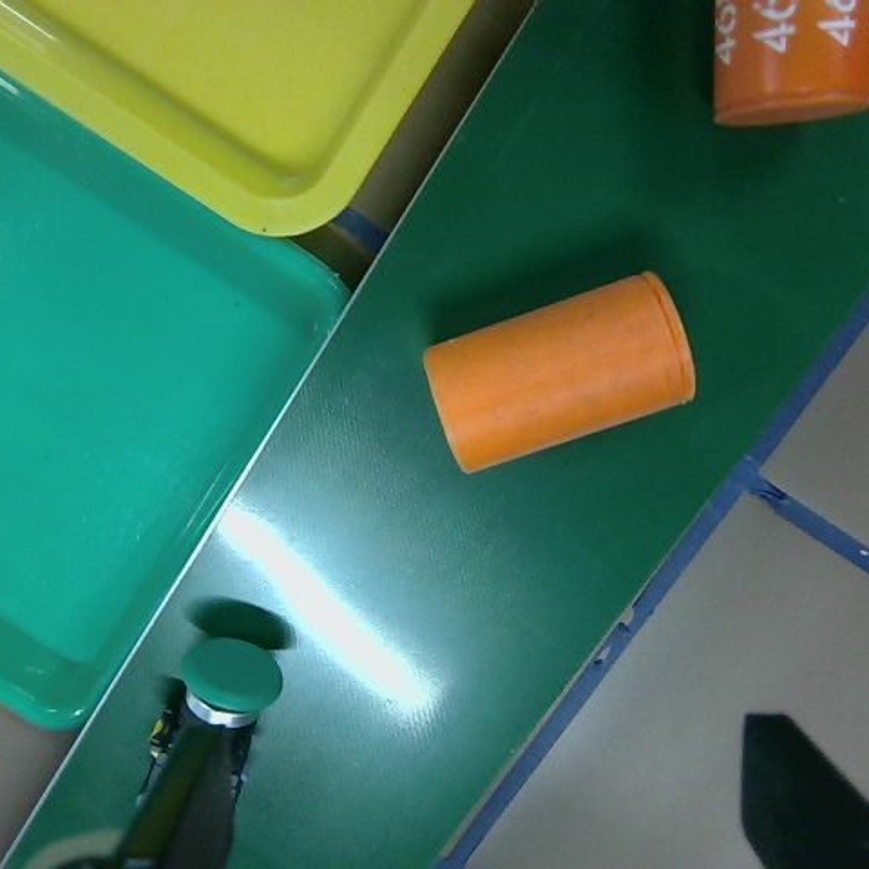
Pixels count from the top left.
When swapping the plain orange cylinder at (569, 370) and the green button at (230, 674), which object travels toward the right of the frame: the green button at (230, 674) or the plain orange cylinder at (569, 370)?
(1) the green button (2) the plain orange cylinder
-> 1
From the camera's angle, does the green button at (230, 674) head right if it's pushed away from the plain orange cylinder at (569, 370)?
(1) no (2) yes
-> 1
